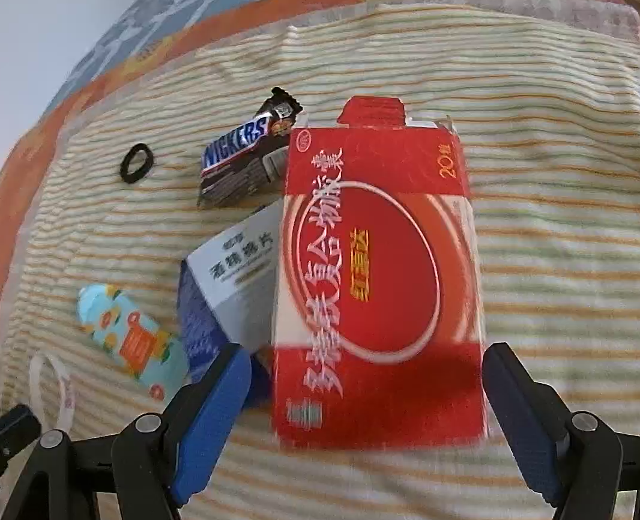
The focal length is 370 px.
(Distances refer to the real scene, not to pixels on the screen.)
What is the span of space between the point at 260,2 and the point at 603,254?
0.43 m

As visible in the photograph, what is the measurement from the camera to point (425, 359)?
0.12m

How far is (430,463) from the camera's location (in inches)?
4.72

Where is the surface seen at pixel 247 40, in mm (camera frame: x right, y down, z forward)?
(-69, -189, 279)

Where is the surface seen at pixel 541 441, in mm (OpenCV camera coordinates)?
(47, 41, 63)

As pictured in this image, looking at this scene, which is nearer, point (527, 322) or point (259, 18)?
point (527, 322)

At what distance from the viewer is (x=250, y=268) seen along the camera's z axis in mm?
155

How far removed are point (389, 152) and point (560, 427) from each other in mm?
121

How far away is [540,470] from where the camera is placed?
2.43 inches

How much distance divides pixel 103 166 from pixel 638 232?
0.39 m

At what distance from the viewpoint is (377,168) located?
0.476ft

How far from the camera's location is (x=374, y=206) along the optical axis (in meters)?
0.14

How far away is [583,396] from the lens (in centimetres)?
10.9

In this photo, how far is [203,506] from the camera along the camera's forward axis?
0.14m

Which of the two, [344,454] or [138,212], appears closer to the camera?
[344,454]

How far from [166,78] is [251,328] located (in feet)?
0.93

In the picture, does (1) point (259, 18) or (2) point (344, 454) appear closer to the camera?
(2) point (344, 454)

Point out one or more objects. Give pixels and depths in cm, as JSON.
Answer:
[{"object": "flat red carton", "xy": [377, 271], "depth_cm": 13.1}]
